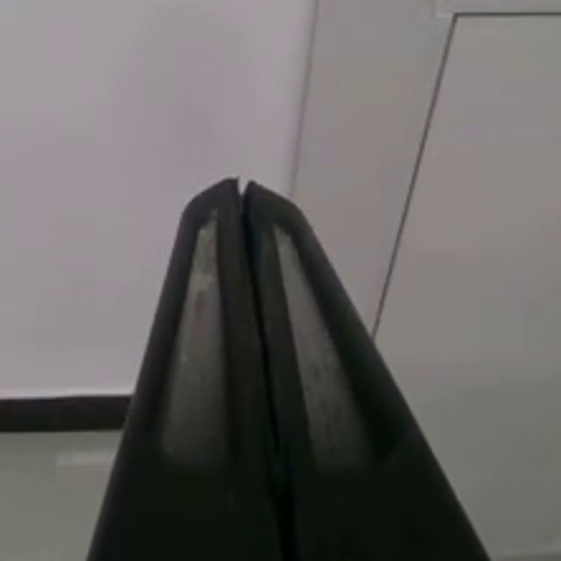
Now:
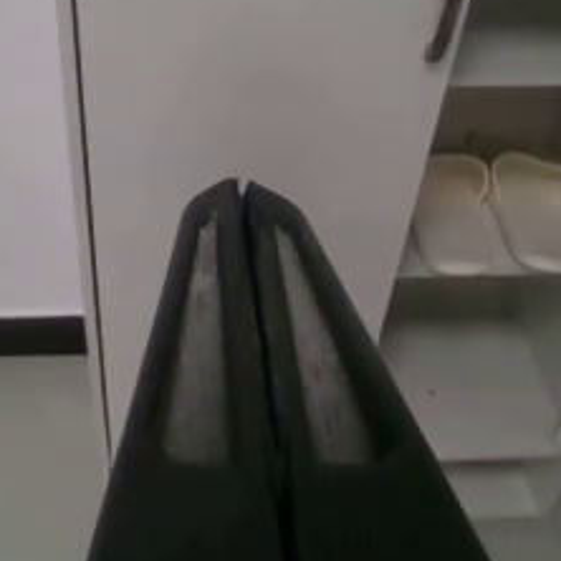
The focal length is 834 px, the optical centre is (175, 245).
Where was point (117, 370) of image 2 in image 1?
hidden
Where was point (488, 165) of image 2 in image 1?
out of view
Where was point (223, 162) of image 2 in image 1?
[518, 303]
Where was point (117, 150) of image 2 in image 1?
[423, 296]
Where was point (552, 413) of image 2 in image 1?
out of view
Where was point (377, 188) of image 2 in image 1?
out of view
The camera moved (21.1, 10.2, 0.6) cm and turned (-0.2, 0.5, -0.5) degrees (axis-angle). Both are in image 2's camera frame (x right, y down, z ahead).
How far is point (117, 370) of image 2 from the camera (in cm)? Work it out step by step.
In image 1: hidden, so can't triangulate
Depth by eye: about 75.9 cm
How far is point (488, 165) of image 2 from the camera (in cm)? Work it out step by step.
In image 1: out of view, so can't triangulate
Depth by eye: about 91.9 cm
